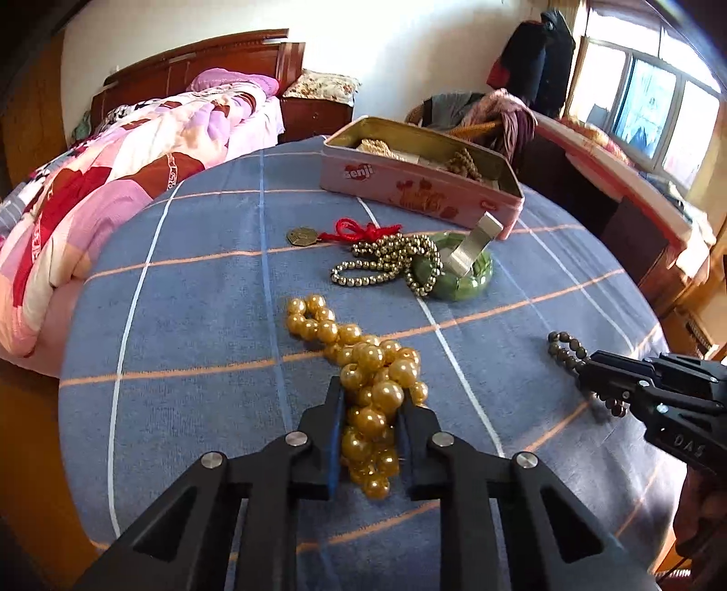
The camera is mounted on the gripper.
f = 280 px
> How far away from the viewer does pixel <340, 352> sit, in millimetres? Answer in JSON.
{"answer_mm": 132}
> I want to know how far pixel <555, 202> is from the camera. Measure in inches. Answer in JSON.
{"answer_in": 47.8}
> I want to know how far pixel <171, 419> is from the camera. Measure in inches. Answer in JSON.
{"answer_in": 3.8}
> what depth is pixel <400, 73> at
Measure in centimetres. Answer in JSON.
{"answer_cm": 166.4}
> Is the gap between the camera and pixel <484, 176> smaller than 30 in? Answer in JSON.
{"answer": true}
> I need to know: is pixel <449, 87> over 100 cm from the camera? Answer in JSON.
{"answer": true}
